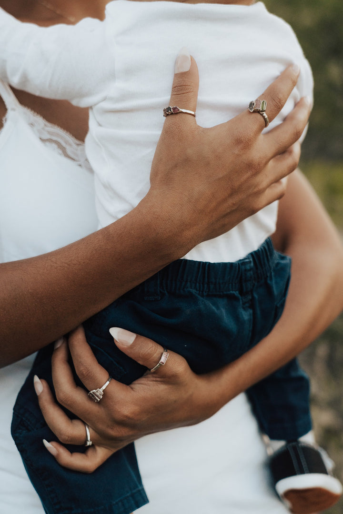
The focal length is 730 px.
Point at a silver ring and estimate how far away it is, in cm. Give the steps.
Pixel: (176, 111)
Edges: (163, 110), (195, 113)
Apparent span = √((195 - 163)² + (113 - 110)²) = 32 px
Real span ≈ 2.3 cm
Depth = focal length × real span / apparent span = 730 × 2.3 / 32 = 52.5 cm
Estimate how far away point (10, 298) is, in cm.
52.9
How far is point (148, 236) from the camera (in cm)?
52.4
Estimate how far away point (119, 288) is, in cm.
54.2
